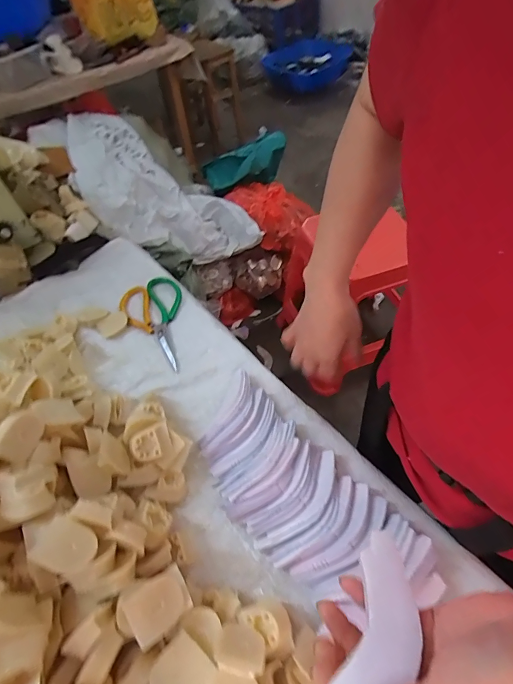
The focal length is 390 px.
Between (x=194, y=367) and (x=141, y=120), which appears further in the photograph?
(x=141, y=120)

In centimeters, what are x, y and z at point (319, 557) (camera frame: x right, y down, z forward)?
(6.3, 21.6, 38.6)

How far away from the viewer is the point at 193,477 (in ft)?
1.545

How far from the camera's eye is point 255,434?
0.469 metres

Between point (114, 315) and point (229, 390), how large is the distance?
24.2 centimetres

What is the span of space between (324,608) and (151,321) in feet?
1.555

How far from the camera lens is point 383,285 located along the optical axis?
106.8cm

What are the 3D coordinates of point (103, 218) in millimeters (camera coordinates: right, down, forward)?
(-484, -389, 1220)

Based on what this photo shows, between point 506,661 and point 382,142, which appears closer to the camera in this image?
point 506,661

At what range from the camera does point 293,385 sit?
139.5 centimetres

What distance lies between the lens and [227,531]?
435mm

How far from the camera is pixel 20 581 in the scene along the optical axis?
33.3cm

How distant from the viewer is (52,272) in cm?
70.9

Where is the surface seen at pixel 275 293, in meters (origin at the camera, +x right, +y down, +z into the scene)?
(0.081, -0.203, 1.632)

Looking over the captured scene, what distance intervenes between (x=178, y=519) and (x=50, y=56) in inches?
64.08

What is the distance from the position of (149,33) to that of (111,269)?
1495mm

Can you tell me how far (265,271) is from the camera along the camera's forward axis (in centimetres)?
148.7

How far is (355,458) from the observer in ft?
1.546

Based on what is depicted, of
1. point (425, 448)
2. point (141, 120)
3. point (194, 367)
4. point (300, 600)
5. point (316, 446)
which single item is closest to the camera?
point (425, 448)

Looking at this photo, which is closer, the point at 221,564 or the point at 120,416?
the point at 221,564

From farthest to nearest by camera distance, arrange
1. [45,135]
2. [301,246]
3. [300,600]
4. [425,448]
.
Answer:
[45,135], [301,246], [300,600], [425,448]

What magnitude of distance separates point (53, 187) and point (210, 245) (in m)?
0.596

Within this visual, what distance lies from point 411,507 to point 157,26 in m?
2.088
